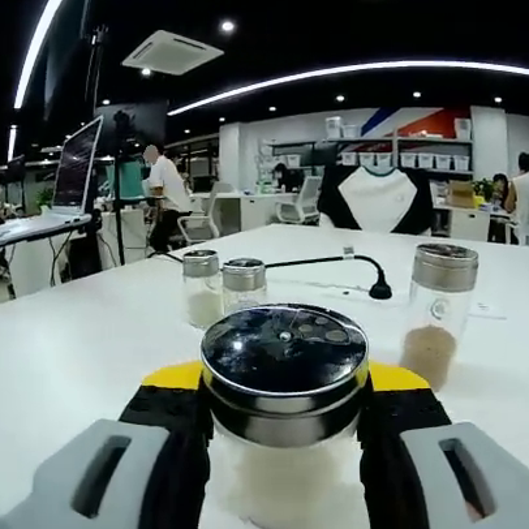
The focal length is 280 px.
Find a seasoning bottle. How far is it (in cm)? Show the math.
Pixel: (243, 275)
Edges: (223, 286), (264, 283)
Size in the image = √((264 - 223)² + (286 - 283)²) = 41 px
Actual size ≈ 4.2 cm
Distance = focal length × actual size / size in the image = 280 × 4.2 / 41 = 28.7 cm
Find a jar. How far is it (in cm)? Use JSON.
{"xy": [446, 269], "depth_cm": 17.2}
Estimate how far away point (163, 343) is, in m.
0.28
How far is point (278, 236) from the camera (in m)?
0.90
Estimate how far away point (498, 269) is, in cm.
49.0
